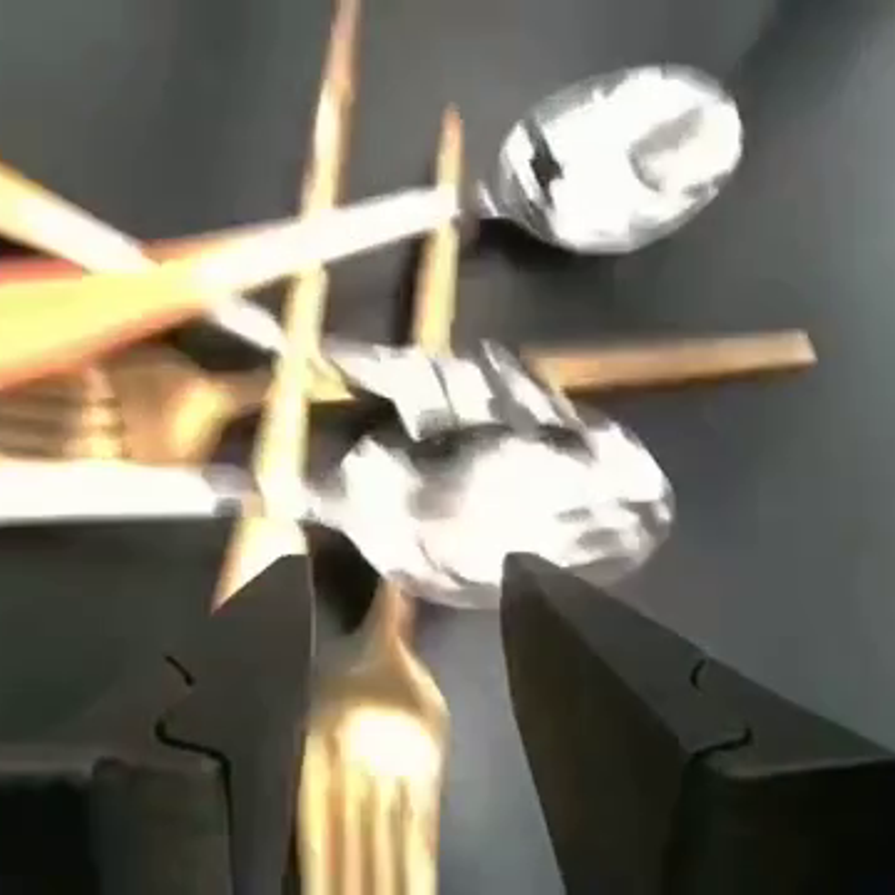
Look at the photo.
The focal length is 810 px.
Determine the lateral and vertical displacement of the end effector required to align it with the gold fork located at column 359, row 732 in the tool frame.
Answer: 0.2 inches left, 1.8 inches down
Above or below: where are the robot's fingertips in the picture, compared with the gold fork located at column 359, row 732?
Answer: above
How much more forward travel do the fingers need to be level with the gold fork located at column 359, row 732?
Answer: 1.0 inches
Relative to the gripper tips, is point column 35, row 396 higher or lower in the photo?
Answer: higher
